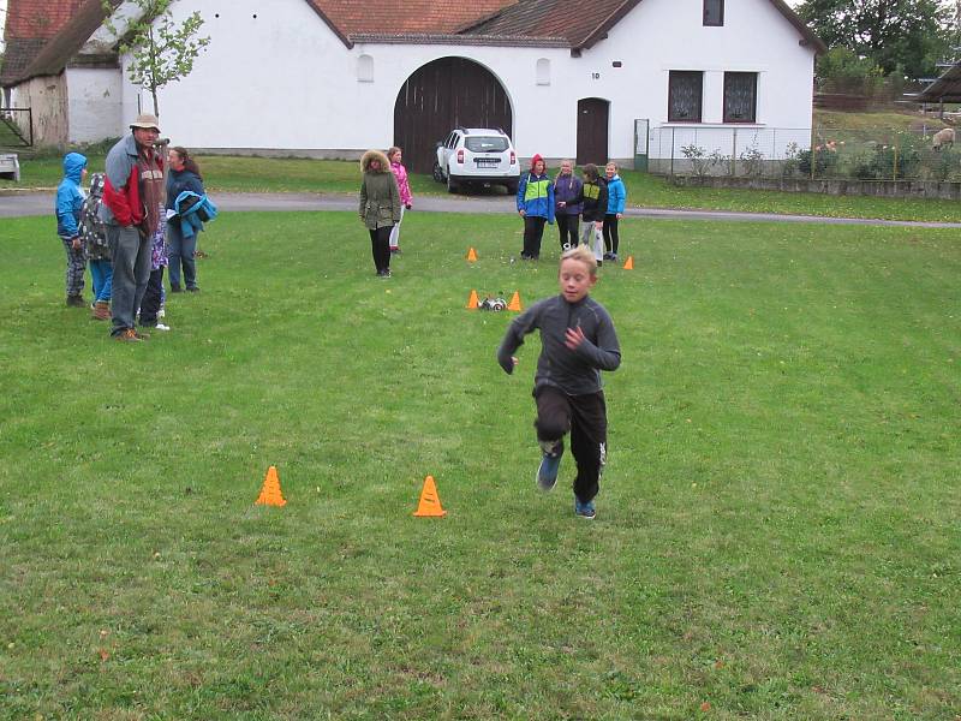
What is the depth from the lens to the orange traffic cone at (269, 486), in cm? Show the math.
Edges: (271, 465), (271, 506)
Physical size parallel to the image plane ≈ 23.6 cm
Apparent size = 506 - 465 = 41 px
Focal length ≈ 1270 px
Distance = focal length · physical size / apparent size = 1270 · 23.6 / 41 = 731.0 cm
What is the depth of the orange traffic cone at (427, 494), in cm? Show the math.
Edges: (429, 475), (429, 517)
Physical size parallel to the image plane ≈ 24.2 cm
Apparent size = 517 - 475 = 42 px
Distance = focal length · physical size / apparent size = 1270 · 24.2 / 42 = 731.8 cm
